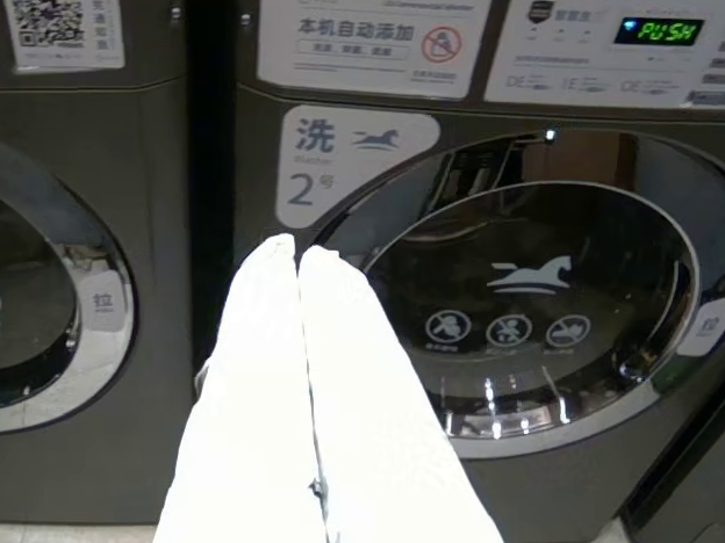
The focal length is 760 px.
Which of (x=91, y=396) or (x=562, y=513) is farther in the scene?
(x=562, y=513)

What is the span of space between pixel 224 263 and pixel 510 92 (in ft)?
1.282

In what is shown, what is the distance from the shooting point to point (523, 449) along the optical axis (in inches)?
43.98

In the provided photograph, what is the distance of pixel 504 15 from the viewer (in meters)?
0.682

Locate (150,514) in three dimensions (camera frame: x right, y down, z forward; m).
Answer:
(-0.358, 0.413, 1.242)

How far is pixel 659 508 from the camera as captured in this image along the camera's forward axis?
4.340 feet

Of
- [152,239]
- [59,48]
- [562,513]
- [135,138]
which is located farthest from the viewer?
[562,513]

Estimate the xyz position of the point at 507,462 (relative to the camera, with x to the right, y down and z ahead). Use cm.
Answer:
(20.6, 28.0, 115.5)

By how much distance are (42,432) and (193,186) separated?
474mm

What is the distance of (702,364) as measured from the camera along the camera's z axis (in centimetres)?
105.0

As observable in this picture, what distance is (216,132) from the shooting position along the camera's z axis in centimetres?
82.4

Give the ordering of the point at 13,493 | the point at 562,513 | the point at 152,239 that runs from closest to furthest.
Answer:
the point at 152,239 < the point at 13,493 < the point at 562,513

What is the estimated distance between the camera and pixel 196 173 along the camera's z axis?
0.846 metres

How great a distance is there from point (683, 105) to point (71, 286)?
25.94 inches

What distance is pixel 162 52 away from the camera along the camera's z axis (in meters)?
0.701

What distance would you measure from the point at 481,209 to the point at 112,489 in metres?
0.744

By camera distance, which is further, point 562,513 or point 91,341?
point 562,513

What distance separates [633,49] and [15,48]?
0.540 meters

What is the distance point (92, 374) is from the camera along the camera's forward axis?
38.20 inches

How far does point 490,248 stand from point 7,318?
23.12 inches

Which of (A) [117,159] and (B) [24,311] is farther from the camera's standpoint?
(B) [24,311]

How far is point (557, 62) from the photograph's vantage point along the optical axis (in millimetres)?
717

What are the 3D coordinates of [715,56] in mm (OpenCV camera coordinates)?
(296, -183, 731)
